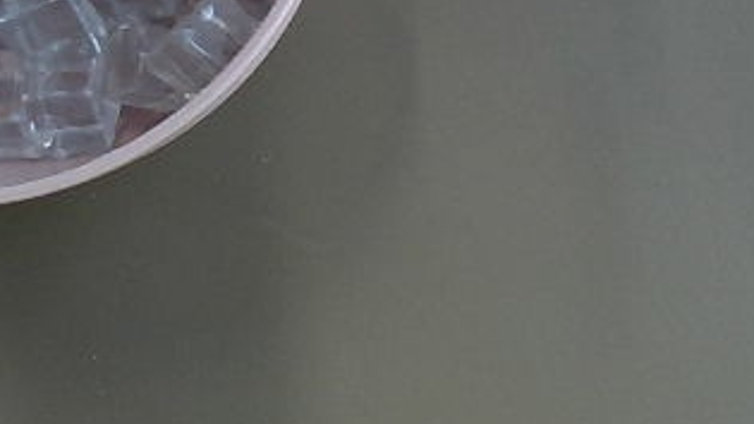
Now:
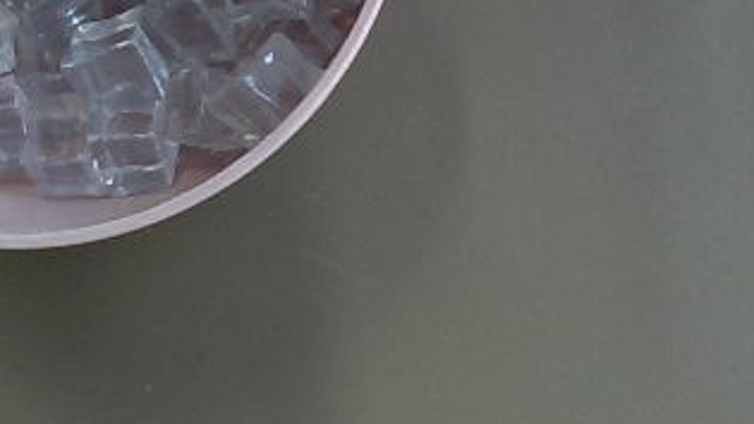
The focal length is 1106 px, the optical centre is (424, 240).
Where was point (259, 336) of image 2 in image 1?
[208, 303]
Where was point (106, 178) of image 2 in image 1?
[44, 140]
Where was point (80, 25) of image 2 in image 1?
out of view
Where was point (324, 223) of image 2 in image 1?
[273, 187]
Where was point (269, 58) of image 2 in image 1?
[208, 13]
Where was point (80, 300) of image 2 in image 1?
[23, 267]
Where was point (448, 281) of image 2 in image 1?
[400, 245]
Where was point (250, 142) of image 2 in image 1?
[188, 98]
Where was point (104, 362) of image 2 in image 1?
[49, 331]
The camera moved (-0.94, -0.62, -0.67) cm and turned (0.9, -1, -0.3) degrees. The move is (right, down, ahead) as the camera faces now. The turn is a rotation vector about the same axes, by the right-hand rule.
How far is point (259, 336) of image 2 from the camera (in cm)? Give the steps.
Match in image 1: (208, 303)
Lens distortion: small
Corrected for the turn = (208, 303) rotated by (-0.9, 1, 0.3) degrees = (227, 319)
Disparity in x = 227 - 259 = -32 px
Pixels from centre = 227 - 424 = -197 px
Depth = (focal length * move right - pixels from centre * move ahead) / disparity = (1106 * (-0.94) - (-197) * (-0.67)) / (-32) = (-1039.64 - 131.99) / (-32) = -1171.63 / (-32) = 36.6 cm
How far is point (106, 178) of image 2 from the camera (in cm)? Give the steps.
Match in image 1: (44, 140)
Lens distortion: small
Corrected for the turn = (44, 140) rotated by (-0.9, 1, 0.3) degrees = (66, 156)
Disparity in x = 66 - 106 = -40 px
Pixels from centre = 66 - 424 = -358 px
Depth = (focal length * move right - pixels from centre * move ahead) / disparity = (1106 * (-0.94) - (-358) * (-0.67)) / (-40) = (-1039.64 - 239.86) / (-40) = -1279.5 / (-40) = 32.0 cm
